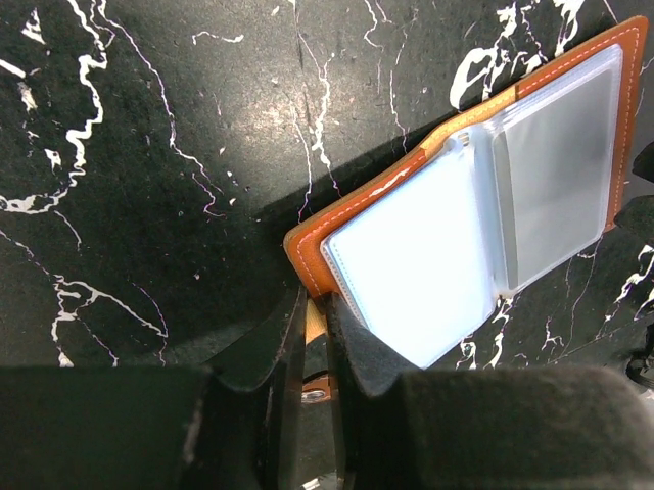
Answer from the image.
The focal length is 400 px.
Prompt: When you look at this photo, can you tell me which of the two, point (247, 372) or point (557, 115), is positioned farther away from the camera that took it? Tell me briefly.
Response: Point (557, 115), by depth.

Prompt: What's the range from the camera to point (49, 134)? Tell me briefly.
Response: The depth is 9.9 centimeters.

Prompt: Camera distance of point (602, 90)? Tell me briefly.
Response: I'd say 14.9 centimeters.

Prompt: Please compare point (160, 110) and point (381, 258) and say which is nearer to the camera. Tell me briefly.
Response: That would be point (160, 110).

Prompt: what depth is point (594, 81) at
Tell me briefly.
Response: About 14.5 centimeters.

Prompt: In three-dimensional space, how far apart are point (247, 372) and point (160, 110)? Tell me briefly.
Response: 7.3 centimeters or so.

